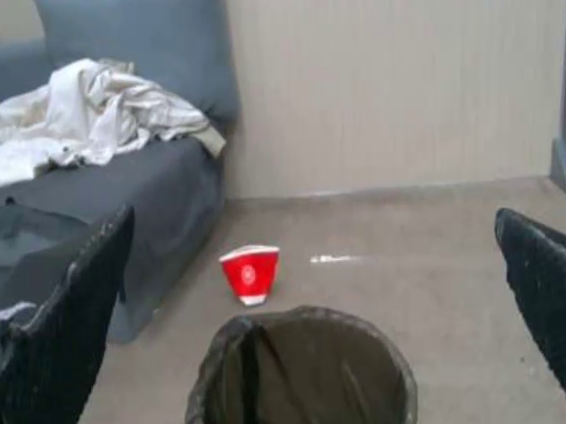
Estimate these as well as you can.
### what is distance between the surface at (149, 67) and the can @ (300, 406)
It comes to 1.106 metres.

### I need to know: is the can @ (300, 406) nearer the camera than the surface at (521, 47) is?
Yes.

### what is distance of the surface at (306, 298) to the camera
Estimated at 1.138 metres.

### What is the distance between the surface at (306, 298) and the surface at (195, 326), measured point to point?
About 0.284 metres, straight-line.

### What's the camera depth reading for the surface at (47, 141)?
About 1.218 metres.

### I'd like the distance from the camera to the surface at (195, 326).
Roughly 1.087 metres from the viewpoint.

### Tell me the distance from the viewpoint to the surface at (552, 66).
Roughly 1.458 metres from the viewpoint.

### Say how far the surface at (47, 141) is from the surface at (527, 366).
Estimated: 1.245 metres.

